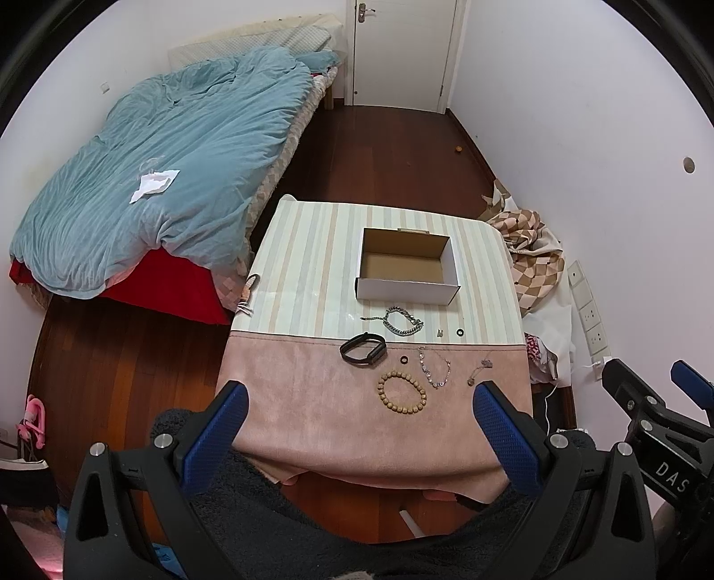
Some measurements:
Is the black wristband too wide for the robot's fingers, which open to 3 cm? Reply YES or NO.
YES
How should the box at column 402, row 264 be displaced, using the camera's left/right, up/down and forward/back directions, so that it sits where the black wristband at column 360, row 339 is? Use centimetres. Positive means right and up and forward.
[-8.7, -14.0, -9.6]
